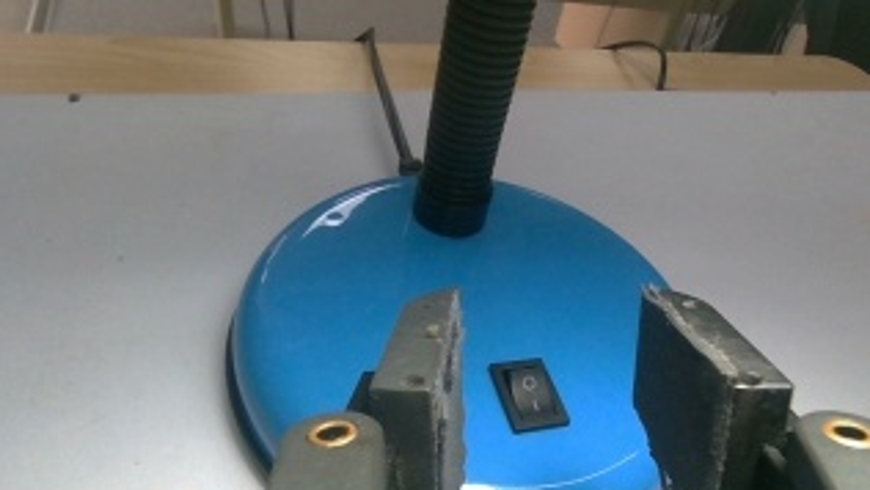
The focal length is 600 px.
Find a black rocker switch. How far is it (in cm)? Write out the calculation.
Pixel: (527, 397)
Opposite edges: (502, 404), (554, 386)
Size in pixels = sqrt((554 - 502)^2 + (404 - 386)^2) = 55 px
True size ≈ 1.5 cm
Depth = focal length * true size / size in pixels = 600 * 1.5 / 55 = 16.4 cm
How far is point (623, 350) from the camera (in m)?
0.17
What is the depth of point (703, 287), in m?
0.24
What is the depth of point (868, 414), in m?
0.21
